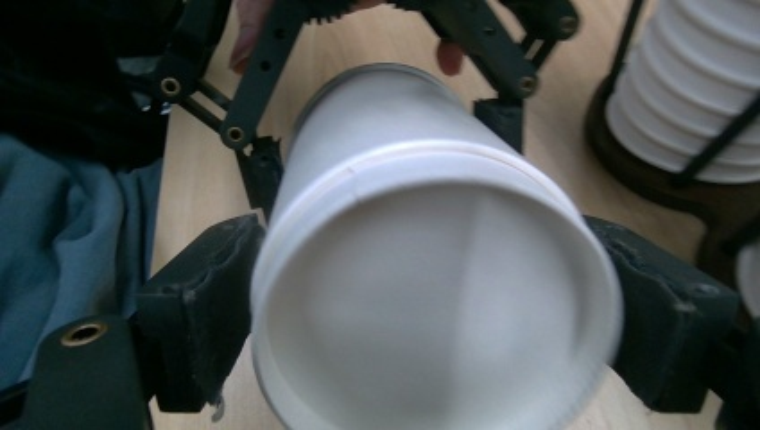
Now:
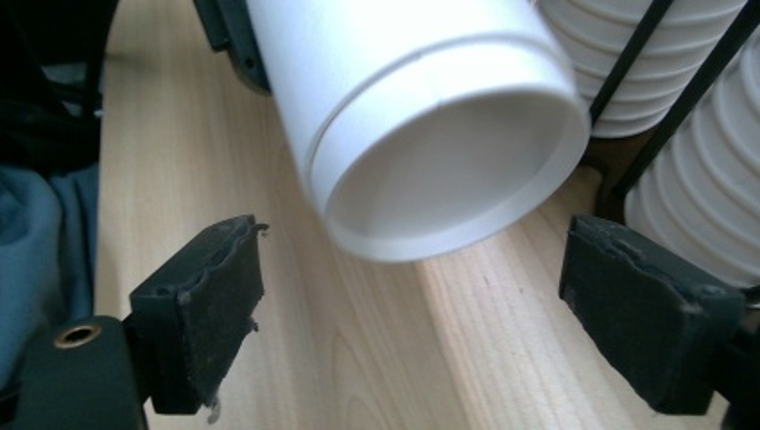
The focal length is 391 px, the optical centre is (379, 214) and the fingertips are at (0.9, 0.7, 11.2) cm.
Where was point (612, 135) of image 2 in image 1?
[724, 180]
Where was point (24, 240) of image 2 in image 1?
[87, 237]
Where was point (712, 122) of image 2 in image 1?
out of view
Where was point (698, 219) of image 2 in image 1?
out of view
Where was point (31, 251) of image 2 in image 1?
[92, 249]
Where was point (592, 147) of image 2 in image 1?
[699, 192]
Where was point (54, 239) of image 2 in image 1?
[114, 237]
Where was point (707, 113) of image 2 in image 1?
out of view
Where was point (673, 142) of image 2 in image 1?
out of view
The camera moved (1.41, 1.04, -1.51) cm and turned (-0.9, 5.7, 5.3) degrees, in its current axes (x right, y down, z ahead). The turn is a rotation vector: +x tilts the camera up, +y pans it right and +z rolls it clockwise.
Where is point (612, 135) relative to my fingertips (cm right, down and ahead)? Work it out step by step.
Same point in image 1: (724, 180)
Lens distortion: small
Without the rotation = (724, 180) rotated by (0.9, -5.7, -5.3) degrees = (656, 149)
Disparity in x = 656 - 612 = 44 px
Pixels from centre = 656 - 379 = 277 px
Depth = (focal length · move right - pixels from centre · move ahead) / disparity = (391 · 1.41 - 277 · (-1.51)) / 44 = (551.31 - (-418.27)) / 44 = 969.58 / 44 = 22.0 cm
Right of the camera = (x - centre x) · depth / focal length = (612 - 379) · 22.0 / 391 = 13.1 cm
Down from the camera = (y - centre y) · depth / focal length = (135 - 214) · 22.0 / 391 = -4.4 cm
From the fingertips = (right, down, depth) - fingertips = (13.1, -4.4, 22.0) - (0.9, 0.7, 11.2) = (12.2, -5.1, 10.8) cm
Is that point where the fingertips would close? no
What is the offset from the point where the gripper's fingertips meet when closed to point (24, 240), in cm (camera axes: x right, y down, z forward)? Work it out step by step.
Same point in image 1: (87, 237)
Lens distortion: small
Without the rotation = (87, 237) rotated by (0.9, -5.7, -5.3) degrees = (25, 264)
Disparity in y = 264 - 240 = 24 px
Pixels from centre = 264 - 214 = 50 px
Depth = (focal length · move down - pixels from centre · move ahead) / disparity = (391 · 1.04 - 50 · (-1.51)) / 24 = (406.64 - (-75.5)) / 24 = 482.14 / 24 = 20.1 cm
Right of the camera ≈ -18.4 cm
Down from the camera ≈ 1.4 cm
From the fingertips = (right, down, depth) - fingertips = (-18.4, 1.4, 20.1) - (0.9, 0.7, 11.2) = (-19.3, 0.7, 8.9) cm
Is that point where the fingertips would close? no
